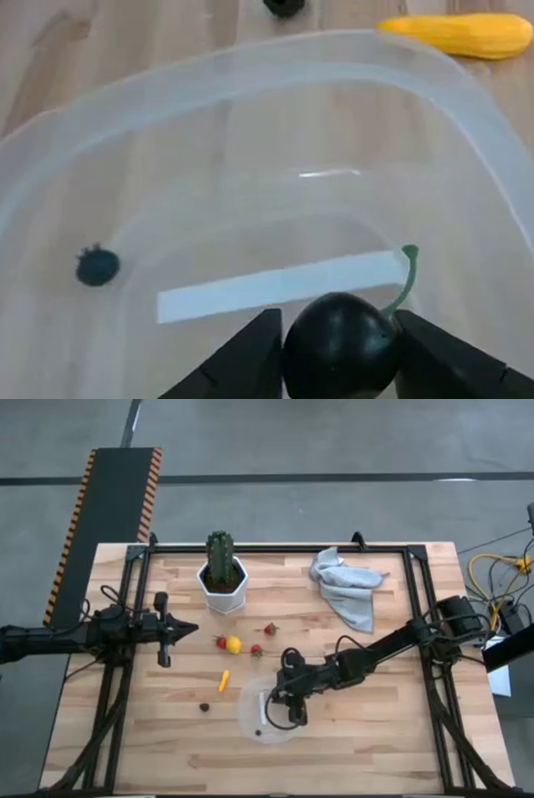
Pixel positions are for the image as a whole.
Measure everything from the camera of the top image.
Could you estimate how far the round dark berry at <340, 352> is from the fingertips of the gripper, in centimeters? 1.4
